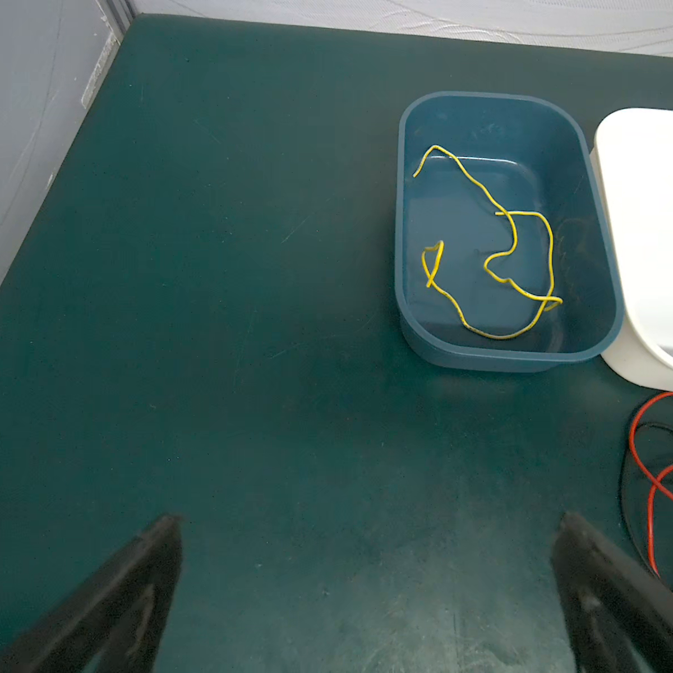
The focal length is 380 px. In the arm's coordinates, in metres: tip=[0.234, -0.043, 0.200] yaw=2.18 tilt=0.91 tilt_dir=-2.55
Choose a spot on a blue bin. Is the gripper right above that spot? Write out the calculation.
Blue bin: pixel (503, 360)
Where the gripper would land: (354, 524)
Gap right in the image ≈ 0.104 m
Gap up in the image ≈ 0.096 m
Image right, in the arm's axes = (cos(yaw), sin(yaw)) = (cos(2.18), sin(2.18)) = (-0.572, 0.820)
Image up, in the arm's axes = (-sin(yaw), cos(yaw)) = (-0.820, -0.572)
Move = gap right × image right + gap up × image up = 0.104 × (-0.572, 0.820) + 0.096 × (-0.820, -0.572) = (-0.138, 0.030) m
Target = tip + move = (0.234, -0.043) + (-0.138, 0.030) = (0.096, -0.013) m
Length of the move = √((-0.138)² + 0.030²) = 0.141 m
Lined up (within 0.02 m)? 0.141 ≥ 0.02, so no
